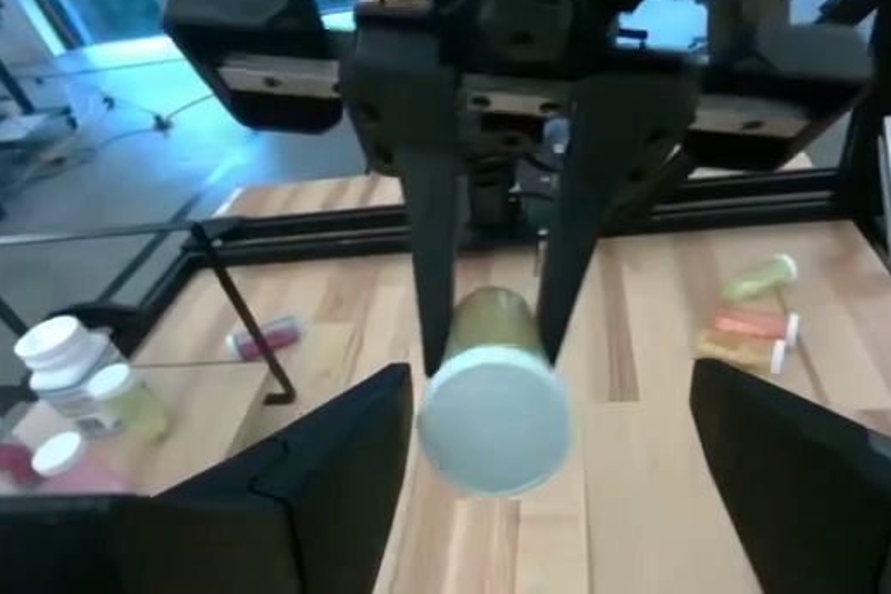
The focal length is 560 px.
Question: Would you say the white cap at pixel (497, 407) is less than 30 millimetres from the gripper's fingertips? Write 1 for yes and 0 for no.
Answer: 1

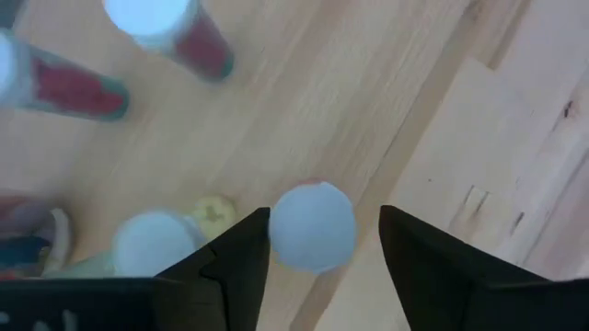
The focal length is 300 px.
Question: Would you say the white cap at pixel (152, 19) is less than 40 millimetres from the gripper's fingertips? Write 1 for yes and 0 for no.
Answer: 0

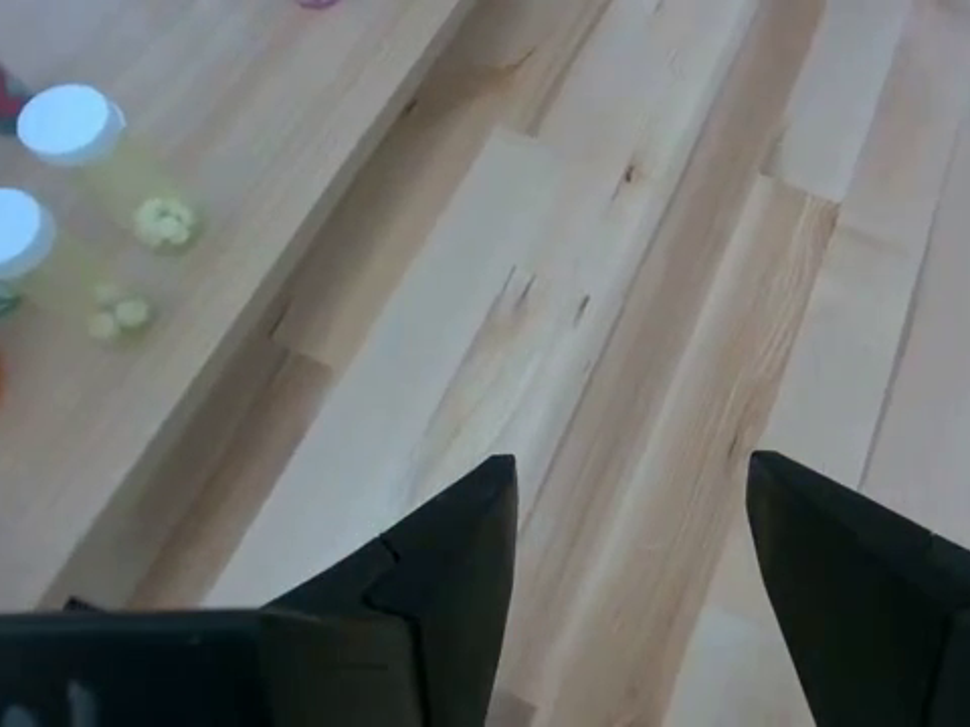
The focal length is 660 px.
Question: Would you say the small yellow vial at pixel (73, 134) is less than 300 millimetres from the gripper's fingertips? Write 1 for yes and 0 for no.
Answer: 1

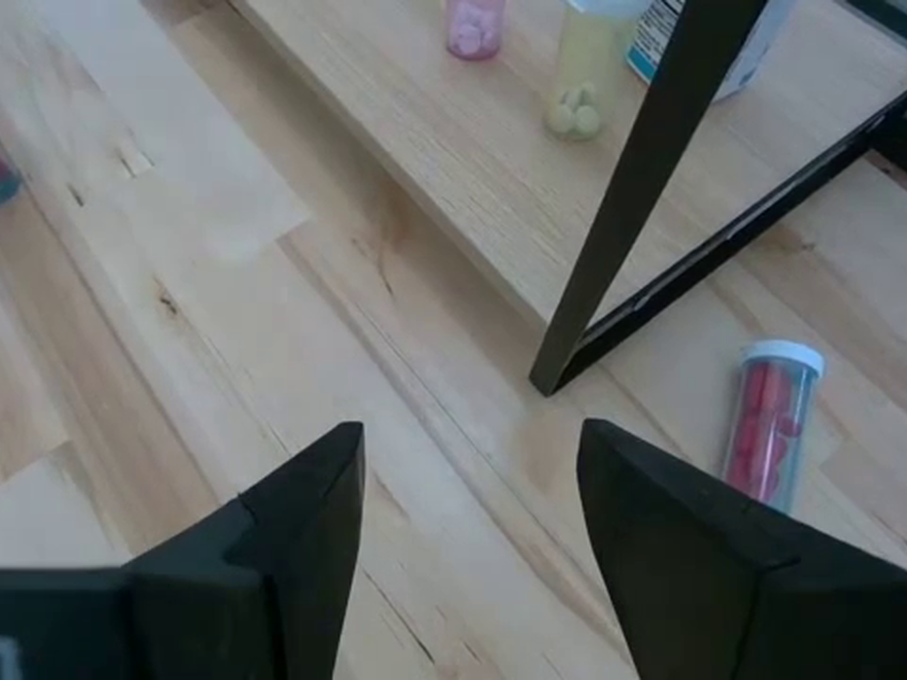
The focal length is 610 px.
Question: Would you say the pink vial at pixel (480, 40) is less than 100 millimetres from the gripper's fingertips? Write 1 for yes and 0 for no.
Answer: 0

